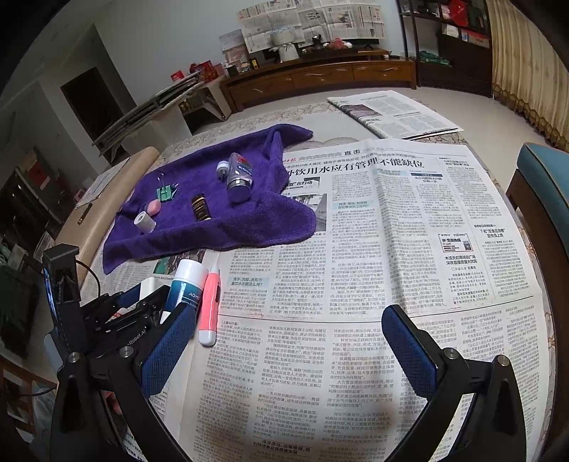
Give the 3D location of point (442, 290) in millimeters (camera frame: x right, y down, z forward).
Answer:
(136, 42, 156)

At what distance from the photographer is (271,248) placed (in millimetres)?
237

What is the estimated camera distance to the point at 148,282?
0.22 metres

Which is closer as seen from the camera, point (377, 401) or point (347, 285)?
point (377, 401)

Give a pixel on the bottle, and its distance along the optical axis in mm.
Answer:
[185,284], 198 mm

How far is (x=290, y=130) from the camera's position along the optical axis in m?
0.33

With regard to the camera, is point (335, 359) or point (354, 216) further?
point (354, 216)

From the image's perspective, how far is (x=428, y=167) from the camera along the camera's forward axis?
24.7 cm

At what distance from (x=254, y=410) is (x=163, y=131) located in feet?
5.58

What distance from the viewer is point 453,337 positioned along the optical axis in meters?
0.13

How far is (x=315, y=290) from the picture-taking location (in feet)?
0.64

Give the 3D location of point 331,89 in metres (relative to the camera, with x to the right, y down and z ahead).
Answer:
(0.395, -1.409, 1.619)

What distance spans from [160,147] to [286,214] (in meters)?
1.64

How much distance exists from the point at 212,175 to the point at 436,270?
1.196ft

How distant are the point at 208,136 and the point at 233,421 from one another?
0.61 metres

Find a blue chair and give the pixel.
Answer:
[548,185]

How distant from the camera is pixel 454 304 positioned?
0.476ft

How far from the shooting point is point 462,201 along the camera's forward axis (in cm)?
20.1

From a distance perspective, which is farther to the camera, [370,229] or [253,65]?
[253,65]
